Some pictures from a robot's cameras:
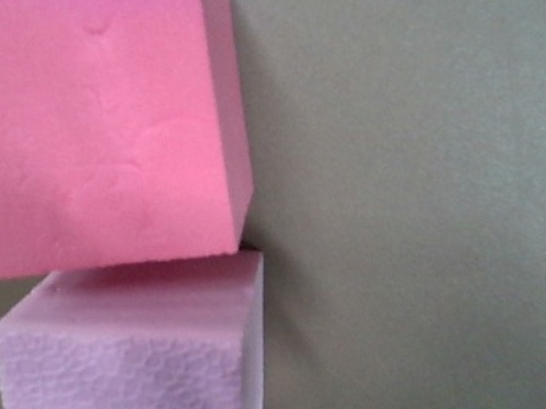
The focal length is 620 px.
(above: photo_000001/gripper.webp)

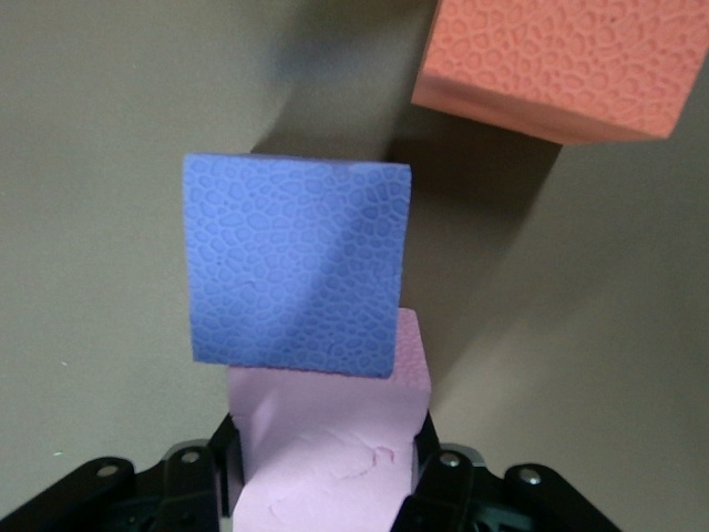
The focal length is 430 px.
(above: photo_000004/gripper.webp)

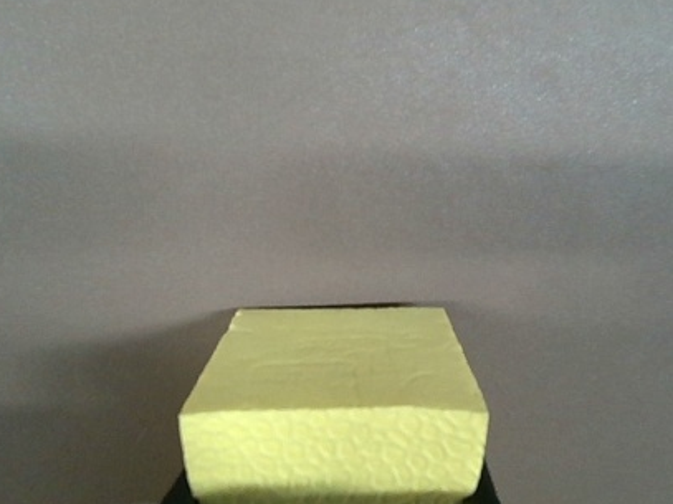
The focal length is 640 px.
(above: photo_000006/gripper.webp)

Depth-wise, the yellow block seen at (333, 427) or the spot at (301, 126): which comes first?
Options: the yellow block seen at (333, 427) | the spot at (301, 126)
the yellow block seen at (333, 427)
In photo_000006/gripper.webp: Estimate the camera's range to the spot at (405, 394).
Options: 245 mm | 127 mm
127 mm
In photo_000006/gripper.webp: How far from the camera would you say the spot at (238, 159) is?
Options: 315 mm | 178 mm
178 mm
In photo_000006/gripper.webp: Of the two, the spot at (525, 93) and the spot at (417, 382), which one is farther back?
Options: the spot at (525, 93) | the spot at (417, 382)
the spot at (525, 93)
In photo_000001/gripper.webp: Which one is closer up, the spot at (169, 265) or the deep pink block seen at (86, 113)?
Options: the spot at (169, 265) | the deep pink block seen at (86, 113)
the deep pink block seen at (86, 113)
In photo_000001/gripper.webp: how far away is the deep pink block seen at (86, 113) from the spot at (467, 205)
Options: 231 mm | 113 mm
113 mm
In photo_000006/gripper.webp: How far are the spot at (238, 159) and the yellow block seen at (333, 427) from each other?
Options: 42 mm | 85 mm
85 mm
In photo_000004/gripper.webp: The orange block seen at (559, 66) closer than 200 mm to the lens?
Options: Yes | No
Yes
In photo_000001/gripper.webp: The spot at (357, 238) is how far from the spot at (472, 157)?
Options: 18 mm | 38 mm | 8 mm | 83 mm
38 mm
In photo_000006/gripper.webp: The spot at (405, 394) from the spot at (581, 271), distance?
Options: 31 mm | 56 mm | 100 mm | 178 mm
100 mm
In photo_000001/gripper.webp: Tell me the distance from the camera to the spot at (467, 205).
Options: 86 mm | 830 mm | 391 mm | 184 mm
184 mm
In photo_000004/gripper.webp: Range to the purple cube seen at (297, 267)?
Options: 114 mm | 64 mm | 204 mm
114 mm
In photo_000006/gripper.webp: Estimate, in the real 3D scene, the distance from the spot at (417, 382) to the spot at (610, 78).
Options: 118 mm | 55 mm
118 mm
